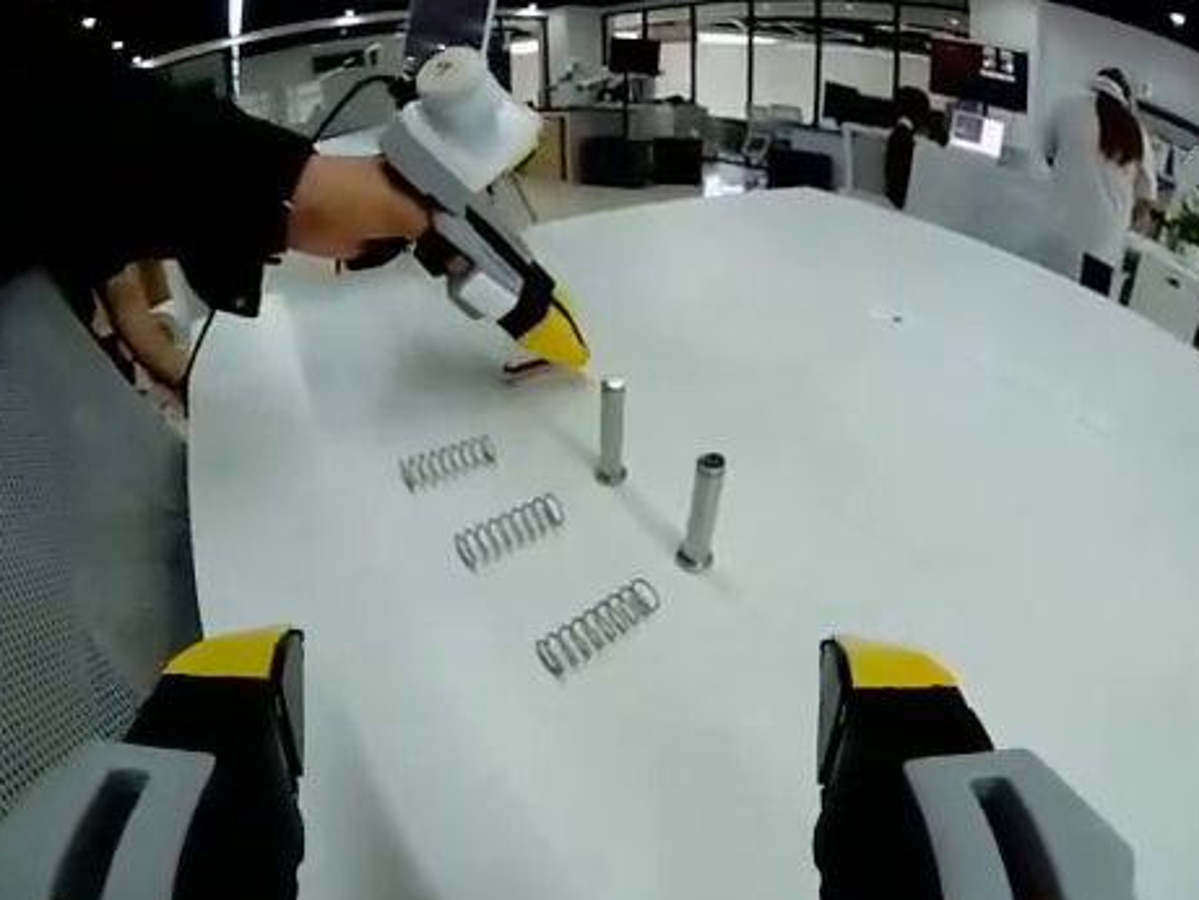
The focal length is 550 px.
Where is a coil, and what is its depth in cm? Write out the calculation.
Position in the image: (427, 469)
Edge pixels: (402, 477), (492, 445)
Apparent size = √((492 - 402)² + (477 - 445)²) = 96 px
True size ≈ 5.6 cm
Depth = focal length × true size / apparent size = 550 × 5.6 / 96 = 32.1 cm
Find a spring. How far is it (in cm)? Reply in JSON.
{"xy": [589, 633], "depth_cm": 20.8}
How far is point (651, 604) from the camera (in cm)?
21.9
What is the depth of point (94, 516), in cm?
21.8
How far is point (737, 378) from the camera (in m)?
0.375
